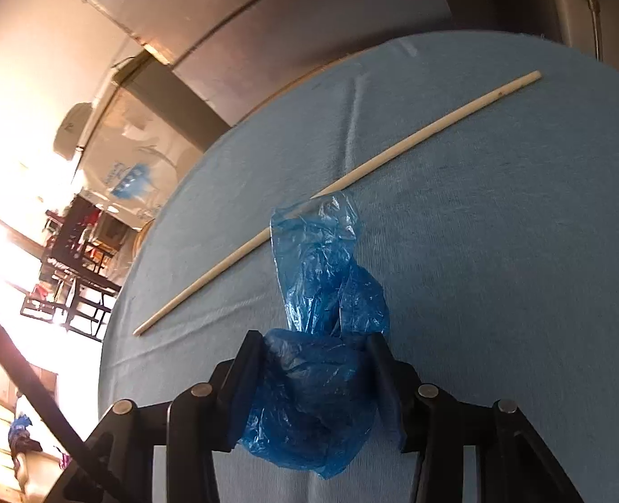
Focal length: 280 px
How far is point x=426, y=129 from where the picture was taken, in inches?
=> About 8.3 in.
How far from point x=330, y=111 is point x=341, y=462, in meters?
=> It's about 0.340 m.
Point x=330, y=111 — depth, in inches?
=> Approximately 12.2 in.
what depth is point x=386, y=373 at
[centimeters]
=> That's 8.6 cm.
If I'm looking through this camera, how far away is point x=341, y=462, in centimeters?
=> Close to 9.2 cm.
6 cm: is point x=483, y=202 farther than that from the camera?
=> Yes
